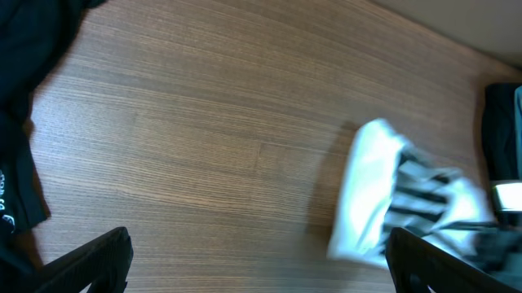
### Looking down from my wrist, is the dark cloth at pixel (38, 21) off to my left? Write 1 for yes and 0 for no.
1

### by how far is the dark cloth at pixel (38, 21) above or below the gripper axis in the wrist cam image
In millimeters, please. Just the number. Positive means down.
-70

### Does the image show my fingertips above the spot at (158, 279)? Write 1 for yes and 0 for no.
1

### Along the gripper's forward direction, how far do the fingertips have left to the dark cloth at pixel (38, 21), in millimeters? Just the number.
235

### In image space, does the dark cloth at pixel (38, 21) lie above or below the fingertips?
above

